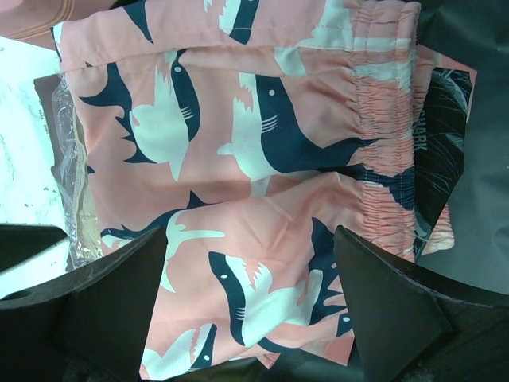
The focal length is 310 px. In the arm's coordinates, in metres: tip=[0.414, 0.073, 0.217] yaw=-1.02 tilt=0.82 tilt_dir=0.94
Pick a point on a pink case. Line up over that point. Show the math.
Pink case: at (27, 20)
Going straight down, the gripper lands at: (280, 215)
Error right in the picture ≈ -0.261 m
Error up in the picture ≈ 0.166 m
Picture right, in the arm's axes = (cos(yaw), sin(yaw)) = (cos(-1.02), sin(-1.02)) = (0.523, -0.852)
Picture up, in the arm's axes = (-sin(yaw), cos(yaw)) = (0.852, 0.523)
Move = error right × picture right + error up × picture up = -0.261 × (0.523, -0.852) + 0.166 × (0.852, 0.523) = (0.005, 0.309) m
New position = tip + move = (0.414, 0.073) + (0.005, 0.309) = (0.419, 0.382) m
Distance to move = √(0.005² + 0.309²) = 0.309 m
Lined up before moving (within 0.02 m)? 0.309 ≥ 0.02, so no
